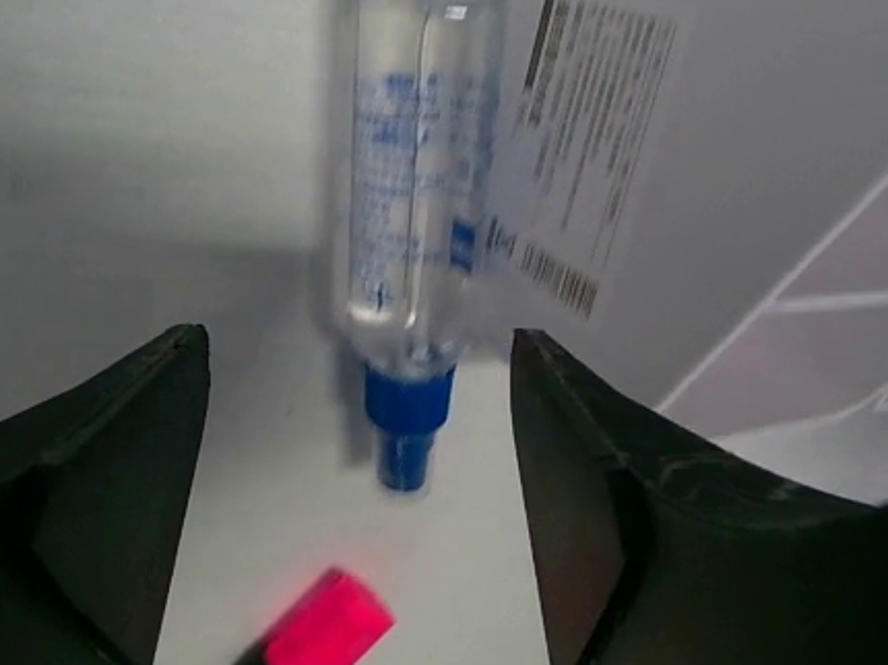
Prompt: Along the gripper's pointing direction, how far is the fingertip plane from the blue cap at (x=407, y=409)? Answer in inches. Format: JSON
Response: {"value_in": 0.6}

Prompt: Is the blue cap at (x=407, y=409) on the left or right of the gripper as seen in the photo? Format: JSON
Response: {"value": "right"}

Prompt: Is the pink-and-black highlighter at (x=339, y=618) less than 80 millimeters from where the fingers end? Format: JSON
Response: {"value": false}

